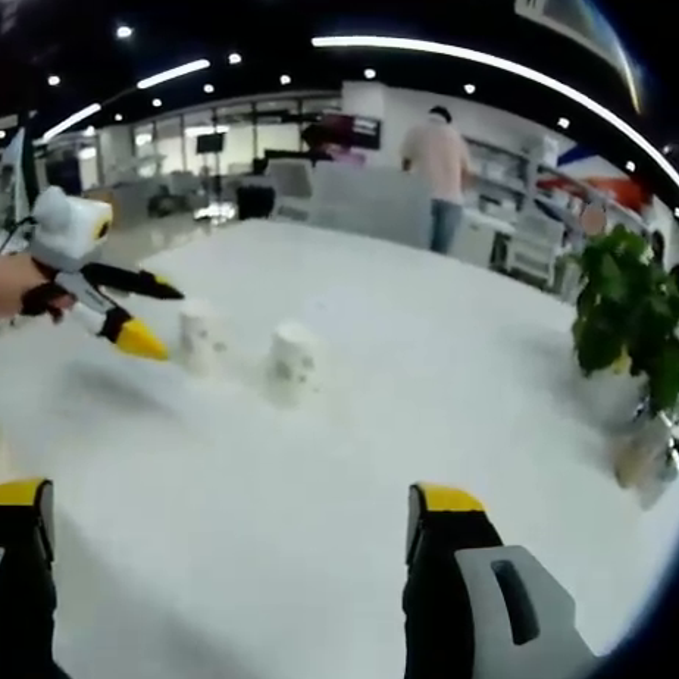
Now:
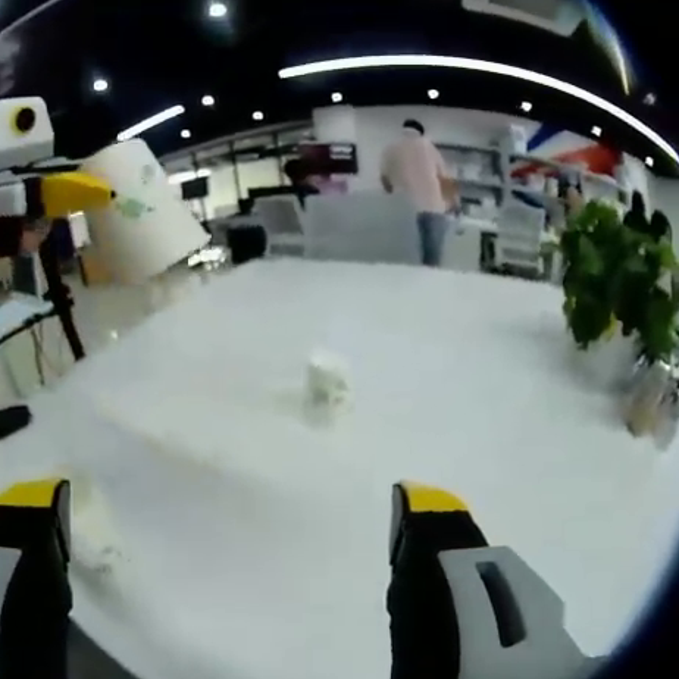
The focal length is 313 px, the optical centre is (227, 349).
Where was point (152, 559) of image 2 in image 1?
[77, 524]
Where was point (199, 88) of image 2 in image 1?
[227, 46]
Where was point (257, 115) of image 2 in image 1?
[285, 79]
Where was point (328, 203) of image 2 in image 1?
[342, 173]
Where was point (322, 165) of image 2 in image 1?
[343, 135]
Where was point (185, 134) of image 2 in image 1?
[208, 89]
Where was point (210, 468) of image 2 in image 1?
[155, 433]
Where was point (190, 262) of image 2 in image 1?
[196, 215]
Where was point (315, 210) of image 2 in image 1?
[328, 178]
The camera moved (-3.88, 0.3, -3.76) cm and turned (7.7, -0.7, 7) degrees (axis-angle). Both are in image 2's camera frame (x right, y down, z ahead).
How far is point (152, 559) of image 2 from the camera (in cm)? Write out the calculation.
Same point in image 1: (77, 524)
Lens distortion: too large to triangulate
Estimated depth ≈ 23.7 cm
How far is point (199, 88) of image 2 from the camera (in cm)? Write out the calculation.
Same point in image 1: (227, 46)
Lens distortion: too large to triangulate
Estimated depth ≈ 316.7 cm
